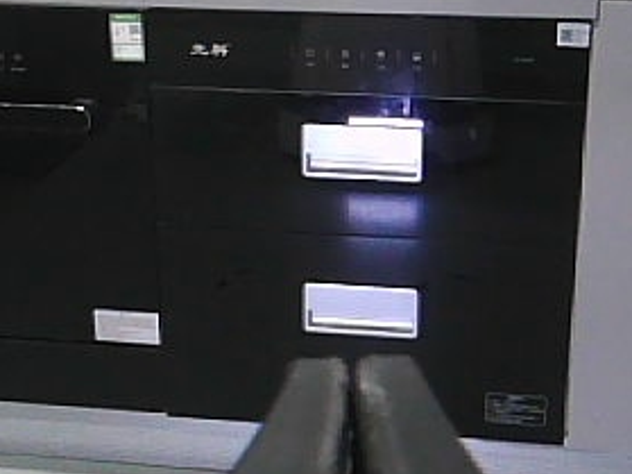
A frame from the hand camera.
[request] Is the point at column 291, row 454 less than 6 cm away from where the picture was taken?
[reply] No
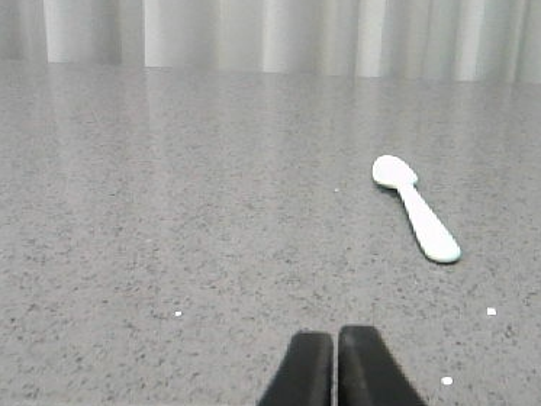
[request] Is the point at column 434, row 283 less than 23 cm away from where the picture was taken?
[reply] No
